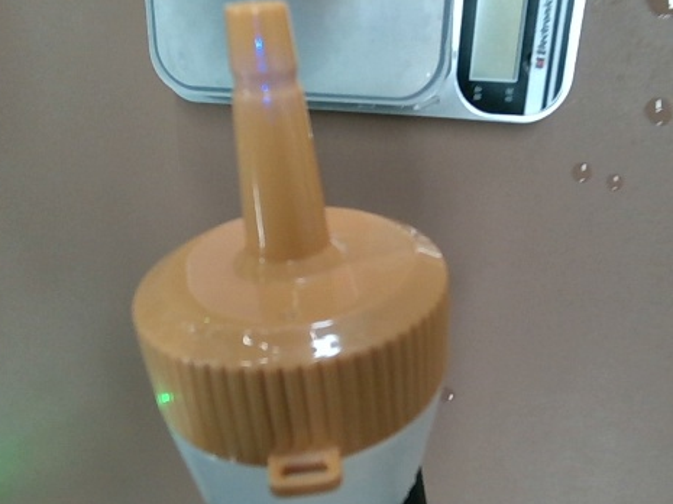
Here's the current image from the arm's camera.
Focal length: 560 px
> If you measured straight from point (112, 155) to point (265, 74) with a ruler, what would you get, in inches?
around 6.2in
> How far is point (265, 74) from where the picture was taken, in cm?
around 23.7cm
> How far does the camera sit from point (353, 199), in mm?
around 314mm
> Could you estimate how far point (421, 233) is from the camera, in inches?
around 12.1in
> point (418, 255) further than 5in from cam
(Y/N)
Y
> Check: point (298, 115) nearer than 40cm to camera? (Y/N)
Y
